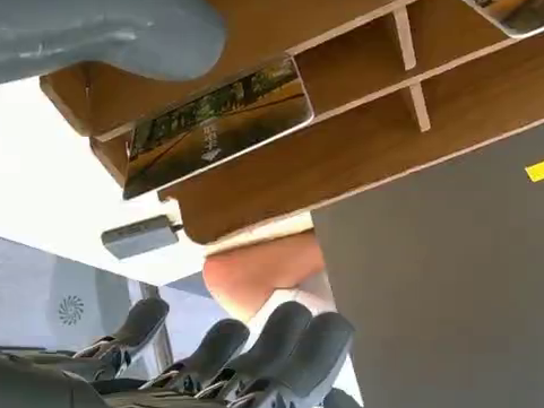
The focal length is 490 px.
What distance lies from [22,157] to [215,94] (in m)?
0.237

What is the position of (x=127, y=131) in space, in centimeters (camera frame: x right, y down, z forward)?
(-4.7, -2.3, 15.6)

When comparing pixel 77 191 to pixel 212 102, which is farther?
pixel 77 191

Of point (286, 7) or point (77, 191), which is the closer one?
point (286, 7)

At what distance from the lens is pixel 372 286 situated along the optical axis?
0.324 m

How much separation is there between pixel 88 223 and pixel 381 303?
0.280 meters

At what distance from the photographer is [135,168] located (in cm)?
13.7

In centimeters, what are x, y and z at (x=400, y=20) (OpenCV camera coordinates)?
(3.7, -5.3, 14.7)

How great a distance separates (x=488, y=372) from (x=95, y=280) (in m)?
1.426

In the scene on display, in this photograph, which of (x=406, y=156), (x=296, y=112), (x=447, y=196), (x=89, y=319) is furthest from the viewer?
(x=89, y=319)

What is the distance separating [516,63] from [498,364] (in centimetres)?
16.9

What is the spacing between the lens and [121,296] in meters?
1.585

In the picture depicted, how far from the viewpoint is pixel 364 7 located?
14.3 centimetres

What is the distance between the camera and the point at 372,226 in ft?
1.147

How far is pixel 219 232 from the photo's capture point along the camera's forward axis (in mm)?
187

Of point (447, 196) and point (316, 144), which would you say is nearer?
point (316, 144)

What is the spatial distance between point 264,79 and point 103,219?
34.9cm

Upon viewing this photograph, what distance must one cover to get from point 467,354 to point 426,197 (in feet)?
0.364

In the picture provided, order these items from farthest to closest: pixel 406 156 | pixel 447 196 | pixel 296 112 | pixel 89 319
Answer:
pixel 89 319
pixel 447 196
pixel 406 156
pixel 296 112

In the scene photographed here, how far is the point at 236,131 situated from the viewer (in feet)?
0.426

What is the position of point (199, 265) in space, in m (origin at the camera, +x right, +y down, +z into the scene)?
(-0.097, 0.081, 0.639)

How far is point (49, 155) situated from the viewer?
336mm

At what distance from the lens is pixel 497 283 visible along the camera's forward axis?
11.70 inches
